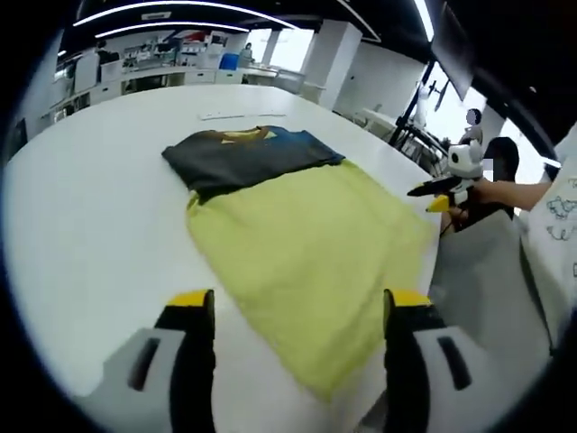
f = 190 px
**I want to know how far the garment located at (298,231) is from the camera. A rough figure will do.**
225 mm

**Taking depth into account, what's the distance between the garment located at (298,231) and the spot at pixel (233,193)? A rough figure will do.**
95 mm

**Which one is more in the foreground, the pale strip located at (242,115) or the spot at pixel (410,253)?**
the spot at pixel (410,253)

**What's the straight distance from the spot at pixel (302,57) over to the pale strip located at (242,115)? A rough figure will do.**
5681 mm

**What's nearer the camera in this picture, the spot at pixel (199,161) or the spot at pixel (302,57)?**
the spot at pixel (199,161)

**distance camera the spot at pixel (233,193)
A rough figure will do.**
234 mm

